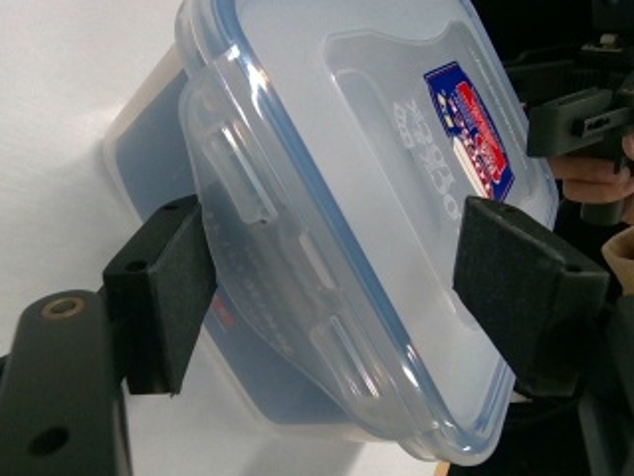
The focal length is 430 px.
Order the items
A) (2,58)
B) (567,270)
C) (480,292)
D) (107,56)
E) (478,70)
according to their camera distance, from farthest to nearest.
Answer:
(478,70)
(107,56)
(2,58)
(480,292)
(567,270)

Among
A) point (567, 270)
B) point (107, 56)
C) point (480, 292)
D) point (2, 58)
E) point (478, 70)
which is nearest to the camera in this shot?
point (567, 270)

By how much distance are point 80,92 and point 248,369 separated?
9.7 cm

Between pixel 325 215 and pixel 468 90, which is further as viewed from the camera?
pixel 468 90

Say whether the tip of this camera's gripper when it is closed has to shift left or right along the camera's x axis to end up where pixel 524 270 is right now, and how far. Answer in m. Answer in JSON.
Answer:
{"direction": "right", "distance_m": 0.032}

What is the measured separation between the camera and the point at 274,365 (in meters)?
0.105

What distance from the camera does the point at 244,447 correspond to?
0.131 m

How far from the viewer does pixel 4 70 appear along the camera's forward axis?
11.5cm

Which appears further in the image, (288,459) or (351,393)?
(288,459)

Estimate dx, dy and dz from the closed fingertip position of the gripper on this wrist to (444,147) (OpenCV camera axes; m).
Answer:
(0.032, -0.020, 0.009)

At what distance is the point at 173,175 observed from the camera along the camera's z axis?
0.323 ft

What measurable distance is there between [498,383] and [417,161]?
5.5 cm

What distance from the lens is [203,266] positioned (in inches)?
3.38

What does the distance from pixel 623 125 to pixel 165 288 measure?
233 millimetres

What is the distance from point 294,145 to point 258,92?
1.1cm

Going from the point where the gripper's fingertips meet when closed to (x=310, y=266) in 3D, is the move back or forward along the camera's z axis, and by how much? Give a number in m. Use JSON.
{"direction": "back", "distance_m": 0.031}

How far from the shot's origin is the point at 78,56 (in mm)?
132

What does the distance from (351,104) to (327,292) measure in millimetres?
41

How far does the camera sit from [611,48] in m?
0.250

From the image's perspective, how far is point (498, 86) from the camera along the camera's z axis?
0.199 metres

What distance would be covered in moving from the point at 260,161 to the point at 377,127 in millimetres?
34

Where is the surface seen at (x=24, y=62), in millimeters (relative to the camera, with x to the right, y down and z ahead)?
(-83, -50, 119)

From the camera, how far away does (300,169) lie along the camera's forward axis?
0.237 ft

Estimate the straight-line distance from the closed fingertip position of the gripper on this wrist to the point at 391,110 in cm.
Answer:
3.0

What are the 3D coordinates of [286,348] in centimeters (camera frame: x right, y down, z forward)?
(-0.7, 2.3, 9.2)

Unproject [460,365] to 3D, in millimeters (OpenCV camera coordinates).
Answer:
(30, 27, 91)

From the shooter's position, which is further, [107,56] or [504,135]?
[504,135]
